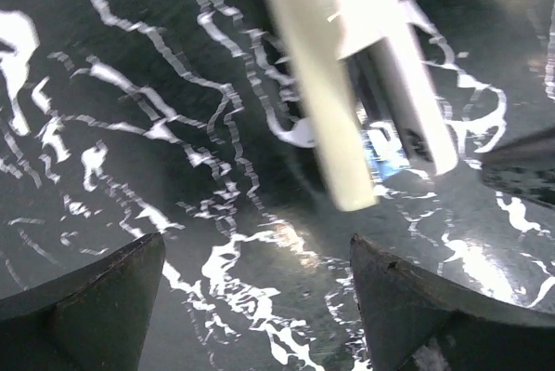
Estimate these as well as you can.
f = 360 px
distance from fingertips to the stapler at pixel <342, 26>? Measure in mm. 88
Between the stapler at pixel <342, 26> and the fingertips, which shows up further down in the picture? the fingertips
